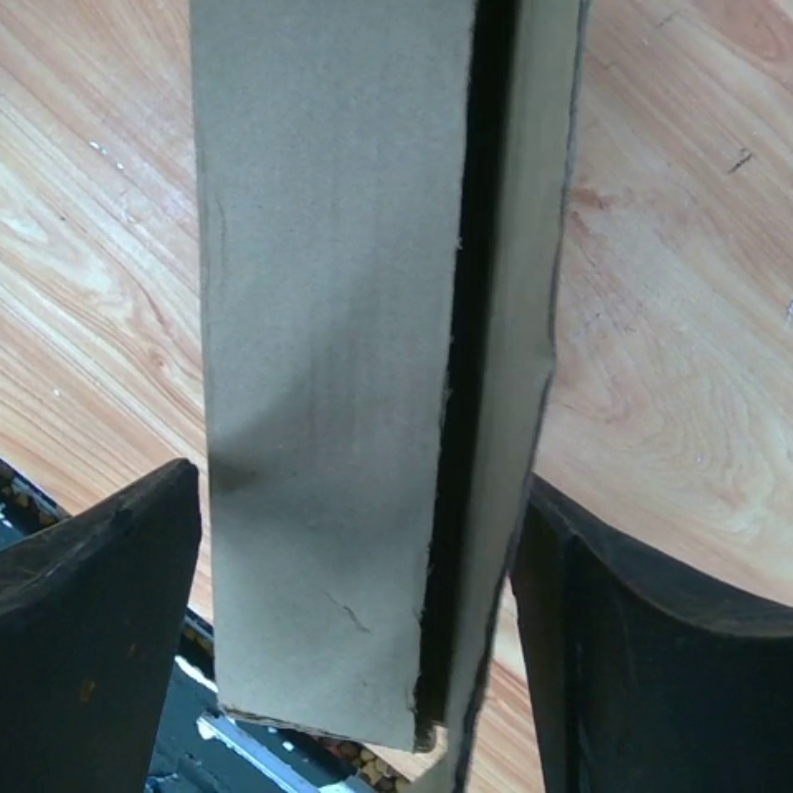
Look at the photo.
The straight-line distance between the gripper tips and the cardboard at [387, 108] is 7.3 centimeters.
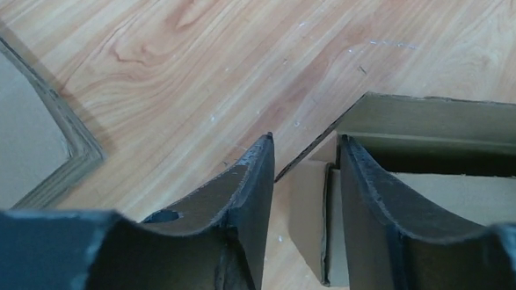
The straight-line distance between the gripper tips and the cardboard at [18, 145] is 15.6 centimeters.
